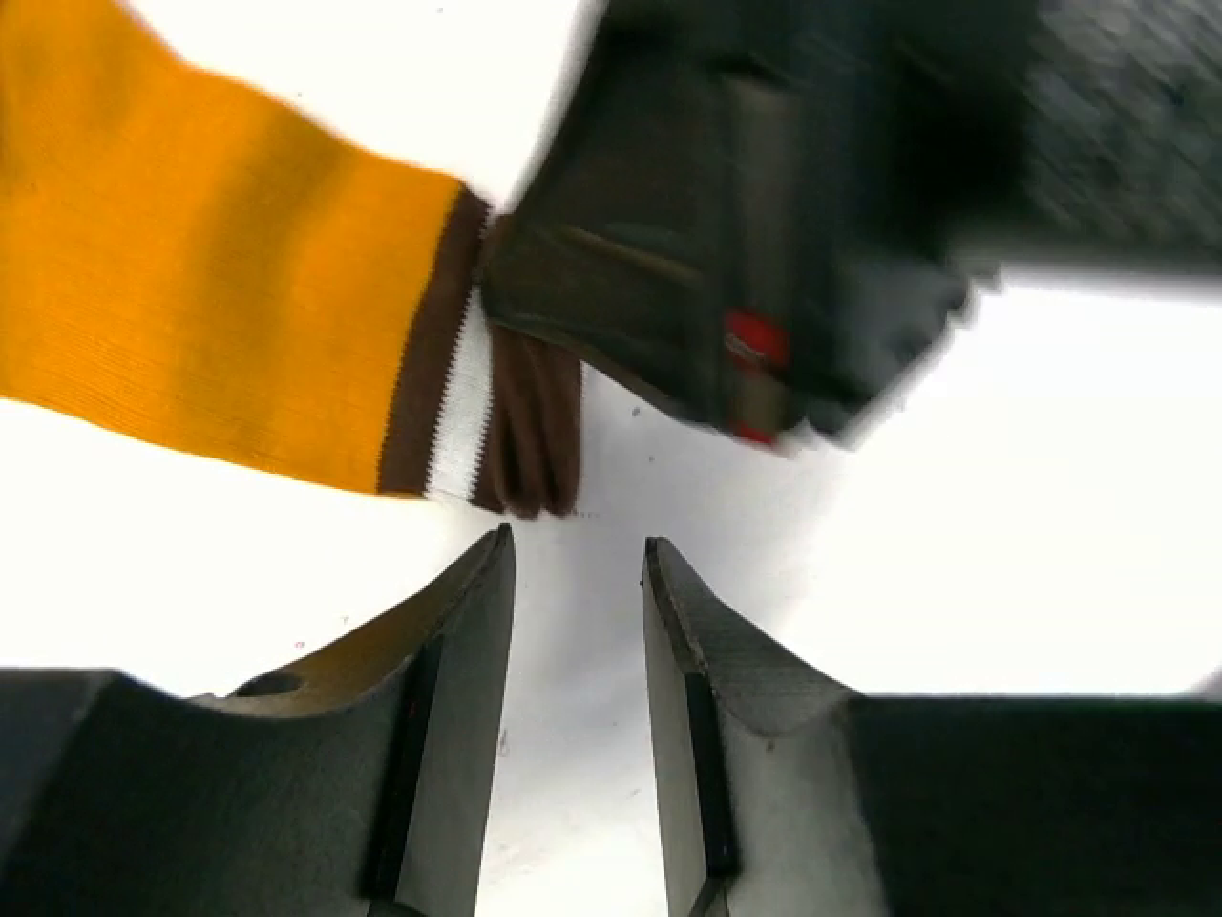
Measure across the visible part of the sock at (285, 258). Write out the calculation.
Physical size ~ 8.0 cm
Edges: (236, 462), (318, 126)
Apparent size = sqrt((318 - 236)**2 + (462 - 126)**2) = 346 px
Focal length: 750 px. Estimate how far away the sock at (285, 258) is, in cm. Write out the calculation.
Depth = focal length * physical size / apparent size = 750 * 8.0 / 346 = 17.3 cm
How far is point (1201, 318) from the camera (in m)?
0.253
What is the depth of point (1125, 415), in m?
0.245
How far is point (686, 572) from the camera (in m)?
0.122
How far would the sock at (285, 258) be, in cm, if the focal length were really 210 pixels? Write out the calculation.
Depth = focal length * physical size / apparent size = 210 * 8.0 / 346 = 4.9 cm
